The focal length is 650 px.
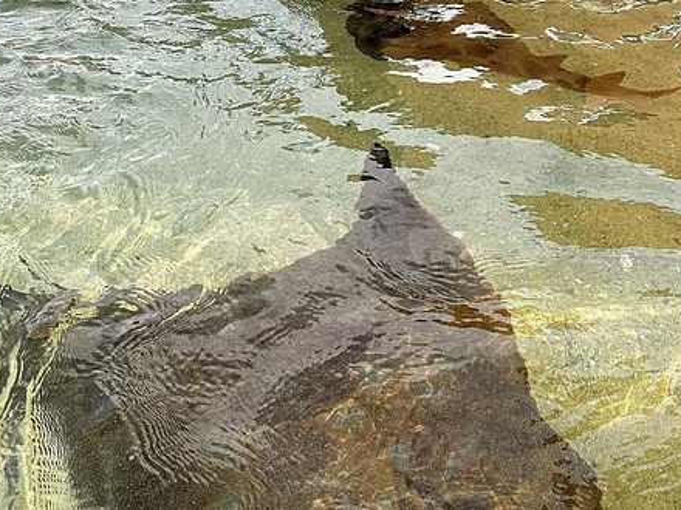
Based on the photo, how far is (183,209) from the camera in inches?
196

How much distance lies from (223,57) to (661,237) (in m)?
4.69

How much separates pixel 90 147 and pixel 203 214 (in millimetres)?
1571

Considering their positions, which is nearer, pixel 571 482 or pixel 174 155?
pixel 571 482

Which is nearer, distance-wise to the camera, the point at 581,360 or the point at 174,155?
the point at 581,360

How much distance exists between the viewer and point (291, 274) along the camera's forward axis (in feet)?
12.3

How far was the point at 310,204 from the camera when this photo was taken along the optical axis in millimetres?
4902

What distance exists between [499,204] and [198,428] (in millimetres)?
2832

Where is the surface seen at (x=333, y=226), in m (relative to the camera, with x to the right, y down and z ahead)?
(-0.05, -0.21, 4.69)

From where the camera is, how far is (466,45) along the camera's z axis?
270 inches

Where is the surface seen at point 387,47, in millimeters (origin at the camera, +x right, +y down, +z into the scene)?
(494, -2203, 6948)

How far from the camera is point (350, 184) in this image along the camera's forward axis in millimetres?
5046

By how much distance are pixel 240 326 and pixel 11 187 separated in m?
3.09

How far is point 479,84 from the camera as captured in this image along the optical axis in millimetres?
6210

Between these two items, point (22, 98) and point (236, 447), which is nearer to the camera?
point (236, 447)

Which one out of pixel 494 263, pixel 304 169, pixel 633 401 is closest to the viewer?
pixel 633 401

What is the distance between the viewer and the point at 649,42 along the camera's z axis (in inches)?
264

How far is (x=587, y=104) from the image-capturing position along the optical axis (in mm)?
5792

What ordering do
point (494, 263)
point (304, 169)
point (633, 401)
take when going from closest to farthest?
1. point (633, 401)
2. point (494, 263)
3. point (304, 169)

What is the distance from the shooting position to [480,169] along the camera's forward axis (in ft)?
16.8

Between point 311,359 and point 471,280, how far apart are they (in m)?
1.24

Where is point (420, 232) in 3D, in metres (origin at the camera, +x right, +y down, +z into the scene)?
(0.49, -0.14, 4.12)

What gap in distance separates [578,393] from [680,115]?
10.5 ft
